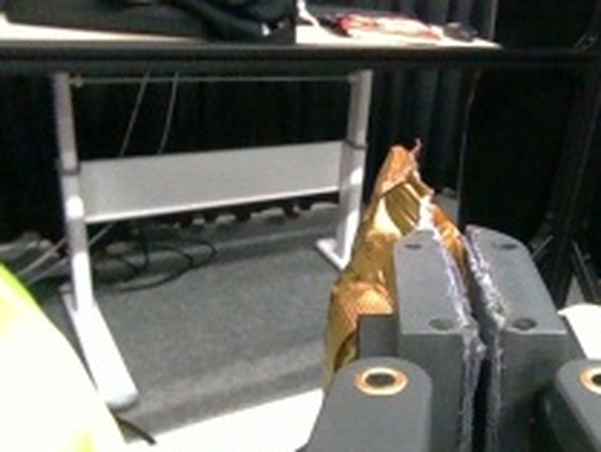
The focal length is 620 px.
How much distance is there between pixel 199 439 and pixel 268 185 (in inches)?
55.91

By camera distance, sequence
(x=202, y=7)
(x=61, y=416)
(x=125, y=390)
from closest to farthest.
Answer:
1. (x=61, y=416)
2. (x=202, y=7)
3. (x=125, y=390)

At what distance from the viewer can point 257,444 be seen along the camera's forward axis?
386mm

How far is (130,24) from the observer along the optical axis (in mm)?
1010

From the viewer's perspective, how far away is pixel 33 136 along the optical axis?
1.81 m

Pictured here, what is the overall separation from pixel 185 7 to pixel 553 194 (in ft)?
3.21

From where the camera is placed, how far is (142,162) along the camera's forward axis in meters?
1.61

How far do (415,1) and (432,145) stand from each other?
1.990 ft

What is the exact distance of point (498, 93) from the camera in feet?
4.60

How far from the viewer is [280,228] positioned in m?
2.20

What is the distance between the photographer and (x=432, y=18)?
73.52 inches

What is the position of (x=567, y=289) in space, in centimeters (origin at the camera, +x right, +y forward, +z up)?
(70.7, 155.9, -16.7)

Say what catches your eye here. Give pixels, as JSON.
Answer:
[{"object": "packet", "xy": [381, 243]}]

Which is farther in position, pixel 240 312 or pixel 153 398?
pixel 240 312

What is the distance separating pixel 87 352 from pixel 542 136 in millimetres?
1172

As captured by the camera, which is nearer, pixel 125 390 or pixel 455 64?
pixel 455 64

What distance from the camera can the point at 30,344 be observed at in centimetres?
17.0

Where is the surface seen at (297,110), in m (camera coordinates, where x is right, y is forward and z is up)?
(-0.001, 1.852, 0.336)
